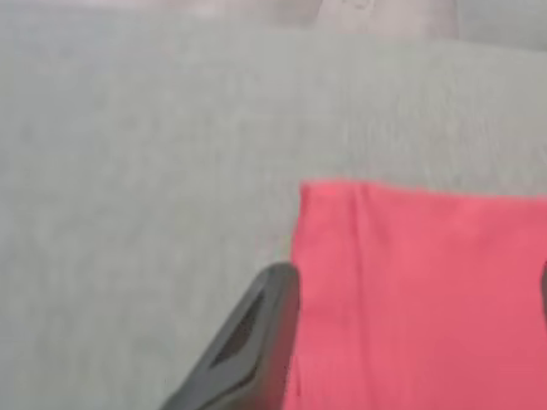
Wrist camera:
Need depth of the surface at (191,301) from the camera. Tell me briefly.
Looks like 17.2 cm.
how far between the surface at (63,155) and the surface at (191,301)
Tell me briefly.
They're about 8.6 cm apart.
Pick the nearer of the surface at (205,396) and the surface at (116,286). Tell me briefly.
I'd say the surface at (205,396).
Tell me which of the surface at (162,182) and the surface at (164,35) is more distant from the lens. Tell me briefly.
The surface at (164,35) is further.
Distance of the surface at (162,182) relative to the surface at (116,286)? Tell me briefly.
approx 4.5 cm
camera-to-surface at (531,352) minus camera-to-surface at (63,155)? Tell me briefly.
Looks like -8.5 cm.
